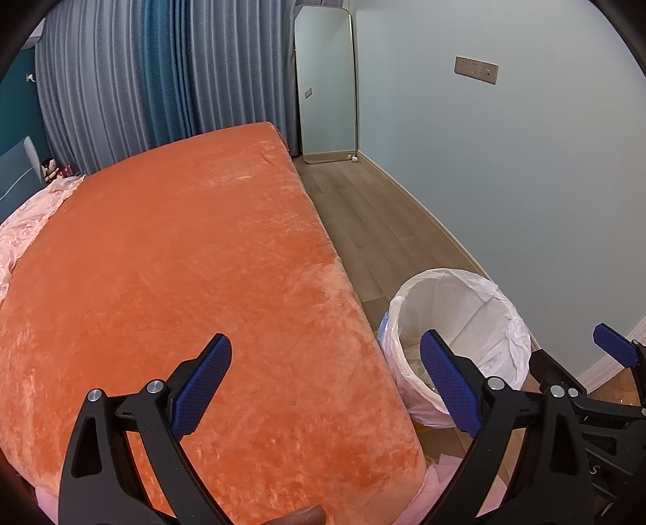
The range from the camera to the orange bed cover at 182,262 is 0.460 m.
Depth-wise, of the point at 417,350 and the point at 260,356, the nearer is the point at 260,356.
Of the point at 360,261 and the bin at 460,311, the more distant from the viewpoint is the point at 360,261.
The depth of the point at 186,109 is 1.400 m.
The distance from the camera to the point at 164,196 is 0.681 m.
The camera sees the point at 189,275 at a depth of 0.435 m.
